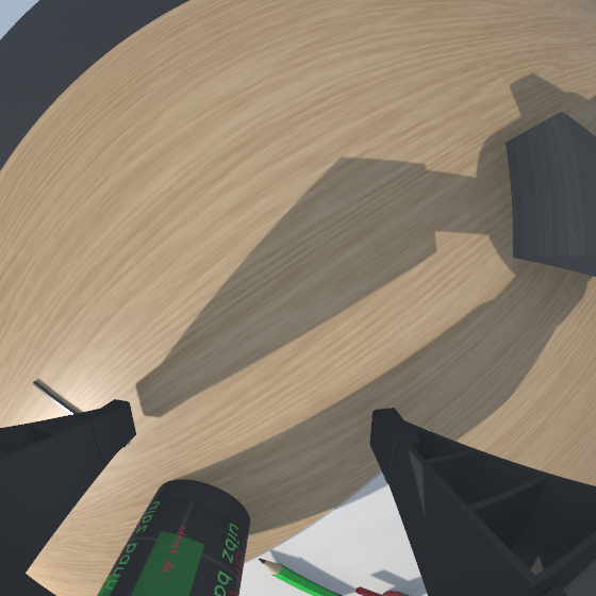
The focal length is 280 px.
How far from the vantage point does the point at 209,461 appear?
114 mm

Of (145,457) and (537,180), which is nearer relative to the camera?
(537,180)

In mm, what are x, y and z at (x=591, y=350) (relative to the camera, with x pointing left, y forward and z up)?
(-205, 115, -37)

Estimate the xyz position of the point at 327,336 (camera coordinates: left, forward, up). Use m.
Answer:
(-0.012, 0.109, -0.015)

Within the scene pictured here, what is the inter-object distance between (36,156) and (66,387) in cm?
13.6

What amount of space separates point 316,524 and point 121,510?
12.6 centimetres

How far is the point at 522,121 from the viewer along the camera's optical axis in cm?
10.1

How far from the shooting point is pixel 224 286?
107 millimetres

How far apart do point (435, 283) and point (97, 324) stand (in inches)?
6.05

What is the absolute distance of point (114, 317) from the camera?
4.22 inches

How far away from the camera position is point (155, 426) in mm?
112

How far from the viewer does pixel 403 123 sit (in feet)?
0.333

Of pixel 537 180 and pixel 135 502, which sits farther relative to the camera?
pixel 135 502

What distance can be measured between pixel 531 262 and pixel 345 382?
0.115m

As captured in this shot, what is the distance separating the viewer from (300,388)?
0.365ft

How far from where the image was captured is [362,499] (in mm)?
116
